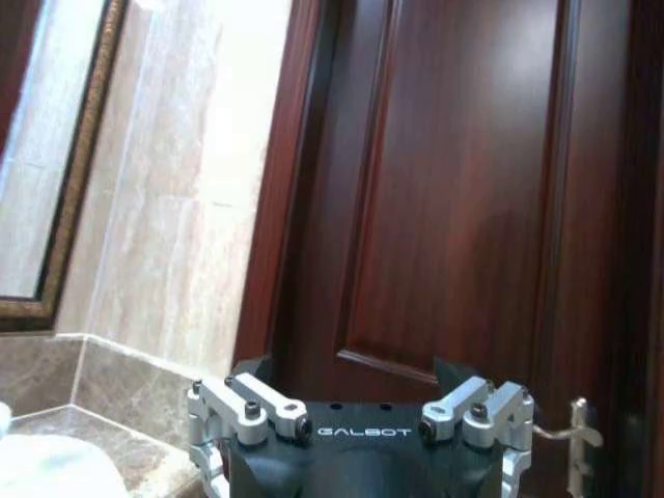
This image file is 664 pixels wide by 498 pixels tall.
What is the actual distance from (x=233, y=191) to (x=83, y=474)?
1.553ft

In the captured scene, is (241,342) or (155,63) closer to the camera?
(241,342)

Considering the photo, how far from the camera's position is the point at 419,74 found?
2.683 ft

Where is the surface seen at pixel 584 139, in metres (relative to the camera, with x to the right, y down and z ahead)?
(0.532, -0.189, 0.728)

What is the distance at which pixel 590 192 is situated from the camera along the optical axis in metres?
0.71

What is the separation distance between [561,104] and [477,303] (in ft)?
1.26

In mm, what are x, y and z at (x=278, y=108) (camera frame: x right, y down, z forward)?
(-133, -245, 747)

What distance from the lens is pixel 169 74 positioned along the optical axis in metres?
0.84

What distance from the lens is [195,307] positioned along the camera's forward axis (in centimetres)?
74.4

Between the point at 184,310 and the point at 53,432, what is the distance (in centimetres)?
28.9

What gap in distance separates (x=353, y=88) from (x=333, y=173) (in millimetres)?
172

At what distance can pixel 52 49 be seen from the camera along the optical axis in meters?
0.90

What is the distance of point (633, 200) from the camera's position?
664mm

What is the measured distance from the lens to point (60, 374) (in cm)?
72.0

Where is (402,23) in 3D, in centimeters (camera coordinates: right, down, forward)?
(15.9, -43.9, 84.4)

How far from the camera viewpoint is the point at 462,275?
74.3 centimetres

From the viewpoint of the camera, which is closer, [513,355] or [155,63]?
[513,355]

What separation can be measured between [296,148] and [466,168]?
0.39 metres

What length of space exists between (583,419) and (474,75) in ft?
1.96

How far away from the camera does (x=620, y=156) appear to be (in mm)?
703
